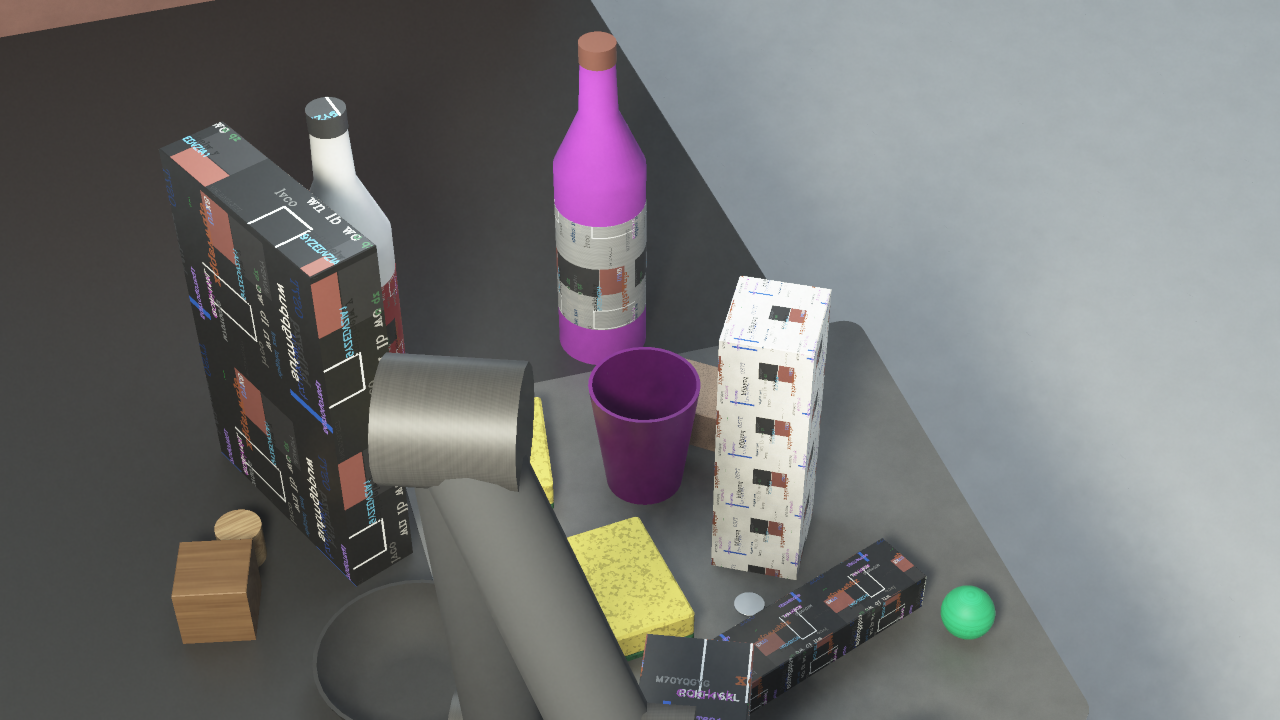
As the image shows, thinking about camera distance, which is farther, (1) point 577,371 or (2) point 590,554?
(1) point 577,371

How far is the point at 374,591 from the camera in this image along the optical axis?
1383 millimetres

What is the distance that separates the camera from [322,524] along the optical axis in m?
1.44

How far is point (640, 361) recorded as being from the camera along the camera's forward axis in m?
1.50

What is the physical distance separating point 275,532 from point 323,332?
0.887 feet

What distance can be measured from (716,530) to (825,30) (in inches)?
76.07

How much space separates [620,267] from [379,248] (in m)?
0.22

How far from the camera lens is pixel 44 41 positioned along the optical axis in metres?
2.02

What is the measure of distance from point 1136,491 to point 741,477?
3.798 feet

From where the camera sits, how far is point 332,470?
1368mm

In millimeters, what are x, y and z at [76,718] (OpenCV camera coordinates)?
(-402, 256, 1349)

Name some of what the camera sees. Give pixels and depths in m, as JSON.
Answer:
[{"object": "coin", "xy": [748, 604], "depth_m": 1.424}, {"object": "bottle", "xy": [600, 216], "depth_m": 1.524}]

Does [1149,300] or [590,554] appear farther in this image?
[1149,300]

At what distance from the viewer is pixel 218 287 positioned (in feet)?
4.53

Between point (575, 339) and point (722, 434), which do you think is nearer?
point (722, 434)

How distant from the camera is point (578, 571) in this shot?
862mm

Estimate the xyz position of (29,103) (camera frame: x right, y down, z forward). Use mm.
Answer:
(-624, -262, 1932)

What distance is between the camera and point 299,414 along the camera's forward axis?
136.9 centimetres
